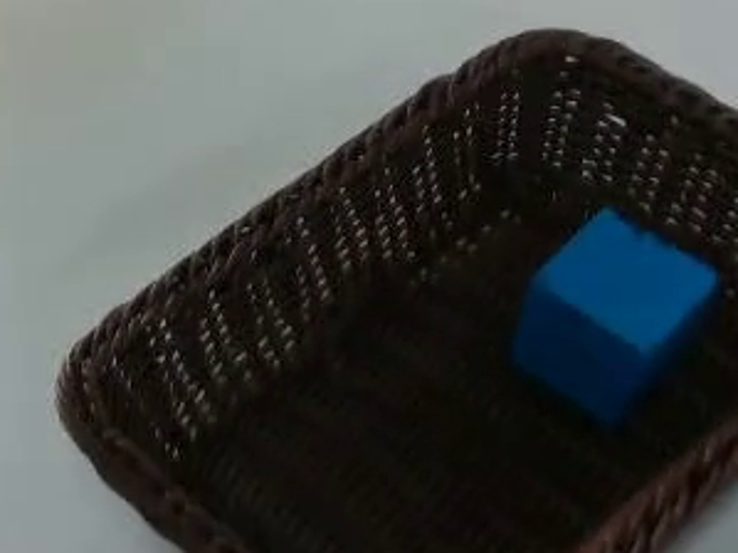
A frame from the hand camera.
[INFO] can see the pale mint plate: Nope
[INFO] cube (x, y): (615, 312)
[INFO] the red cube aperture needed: Can't see any red cube
